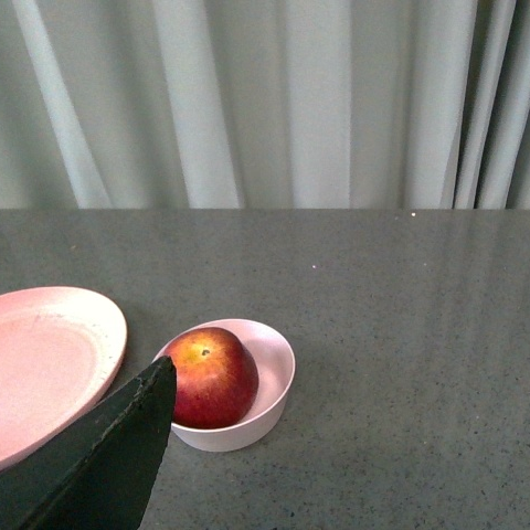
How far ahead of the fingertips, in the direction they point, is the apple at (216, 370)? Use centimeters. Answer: approx. 17.4 cm
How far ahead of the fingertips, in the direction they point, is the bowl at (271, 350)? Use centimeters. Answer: approx. 23.7 cm
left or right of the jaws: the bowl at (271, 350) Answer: left
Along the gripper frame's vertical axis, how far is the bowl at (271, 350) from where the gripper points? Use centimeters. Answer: down: 19.6 cm
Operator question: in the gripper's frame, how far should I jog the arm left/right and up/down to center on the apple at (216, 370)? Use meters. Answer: left: 0.088 m and down: 0.162 m
